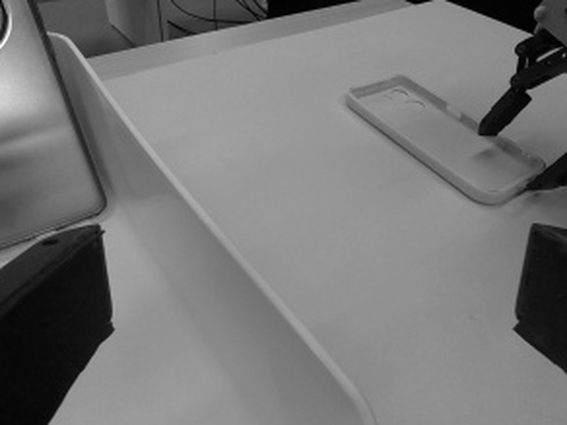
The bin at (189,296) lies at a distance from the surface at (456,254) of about 17.2 centimeters.
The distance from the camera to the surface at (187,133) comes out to 34.2 centimeters.
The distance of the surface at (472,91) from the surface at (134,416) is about 41.9 centimeters.
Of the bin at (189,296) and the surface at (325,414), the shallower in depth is the surface at (325,414).
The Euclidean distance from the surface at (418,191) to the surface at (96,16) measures 232.5 centimeters.
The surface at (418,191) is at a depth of 31.5 centimeters.
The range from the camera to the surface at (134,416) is 18.6 centimeters.
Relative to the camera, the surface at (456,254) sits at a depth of 27.2 centimeters.
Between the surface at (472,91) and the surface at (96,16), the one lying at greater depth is the surface at (96,16).
